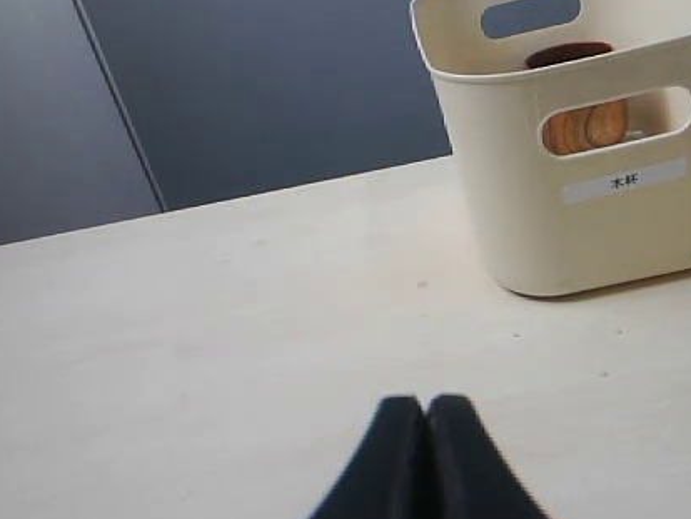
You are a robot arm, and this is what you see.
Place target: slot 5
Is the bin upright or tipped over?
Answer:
The bin is standing upright.
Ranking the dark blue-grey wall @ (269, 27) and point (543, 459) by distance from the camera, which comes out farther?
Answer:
The dark blue-grey wall @ (269, 27)
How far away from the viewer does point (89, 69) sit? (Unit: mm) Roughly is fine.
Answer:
1048 millimetres
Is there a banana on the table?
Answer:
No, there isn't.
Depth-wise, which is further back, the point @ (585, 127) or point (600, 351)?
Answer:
The point @ (585, 127)
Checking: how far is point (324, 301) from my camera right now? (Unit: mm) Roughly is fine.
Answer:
564 millimetres
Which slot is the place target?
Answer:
The place target is slot 5.
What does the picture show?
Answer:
A cream plastic bin with brown wooden items inside stands on a pale tabletop in front of a blue-grey background, with dark gripper fingers at the bottom.
